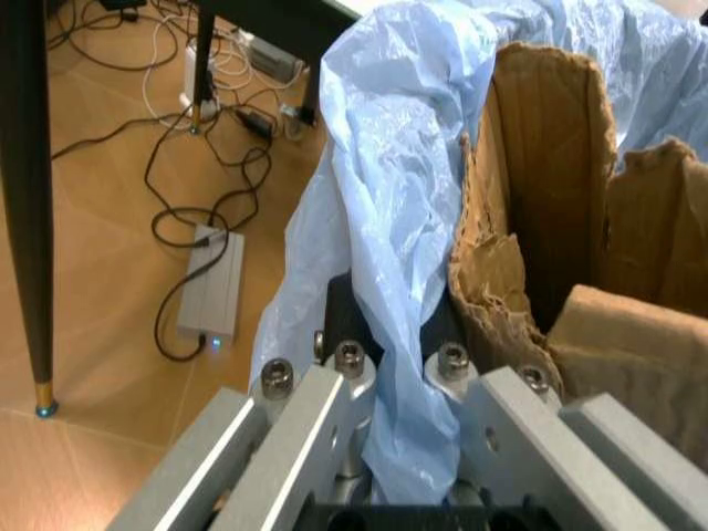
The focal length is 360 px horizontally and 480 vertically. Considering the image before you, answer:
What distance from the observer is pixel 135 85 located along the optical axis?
1209 mm

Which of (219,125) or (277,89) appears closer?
(219,125)

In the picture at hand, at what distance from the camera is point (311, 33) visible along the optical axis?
0.26m

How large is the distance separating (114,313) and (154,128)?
20.64 inches

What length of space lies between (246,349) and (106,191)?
0.52 m

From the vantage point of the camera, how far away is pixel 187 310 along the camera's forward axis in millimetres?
872

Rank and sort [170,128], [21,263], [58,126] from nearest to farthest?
[21,263], [58,126], [170,128]

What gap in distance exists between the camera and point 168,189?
3.486 feet

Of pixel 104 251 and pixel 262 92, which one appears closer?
pixel 104 251

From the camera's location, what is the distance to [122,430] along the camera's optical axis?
2.439 feet

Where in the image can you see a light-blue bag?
(376, 209)

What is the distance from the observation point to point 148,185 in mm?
1046

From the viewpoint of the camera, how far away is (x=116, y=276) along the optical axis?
0.89m

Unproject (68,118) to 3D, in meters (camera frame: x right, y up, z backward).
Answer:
(-0.836, 0.330, -1.049)

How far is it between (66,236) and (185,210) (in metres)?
0.28

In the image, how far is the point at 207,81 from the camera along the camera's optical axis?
117.9 centimetres

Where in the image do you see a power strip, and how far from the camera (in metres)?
[210,290], 0.921 metres

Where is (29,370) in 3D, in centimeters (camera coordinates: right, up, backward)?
(-66.1, -15.7, -73.1)

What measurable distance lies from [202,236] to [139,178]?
257mm
